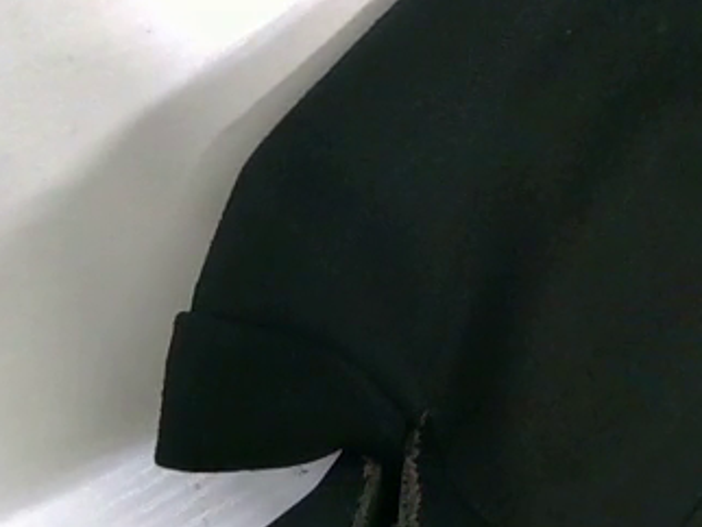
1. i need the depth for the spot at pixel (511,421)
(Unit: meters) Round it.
0.18 m.
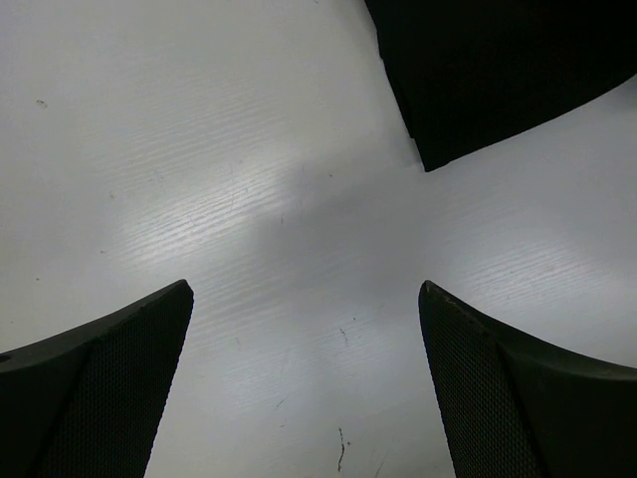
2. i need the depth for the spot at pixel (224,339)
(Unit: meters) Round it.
0.31 m.
